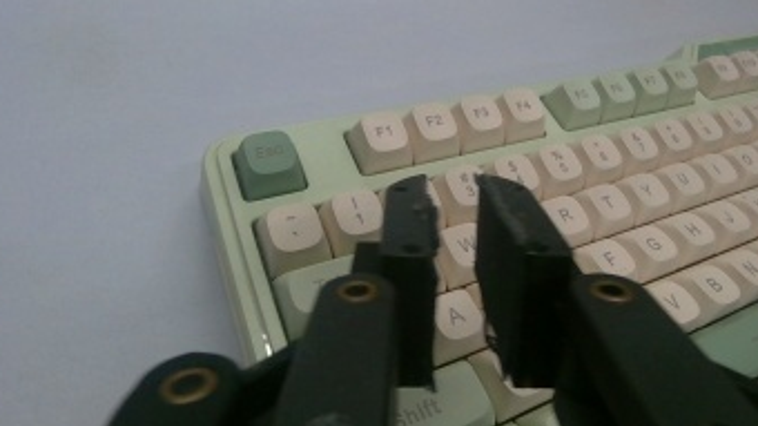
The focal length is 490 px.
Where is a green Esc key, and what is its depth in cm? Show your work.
Pixel: (268, 163)
Edges: (234, 172), (299, 157)
Size in the image = √((299 − 234)² + (172 − 157)²) = 67 px
Actual size ≈ 2.1 cm
Depth = focal length × actual size / size in the image = 490 × 2.1 / 67 = 15.4 cm
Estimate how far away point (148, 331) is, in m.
0.145
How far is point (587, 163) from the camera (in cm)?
17.3
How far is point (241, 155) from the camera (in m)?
0.145
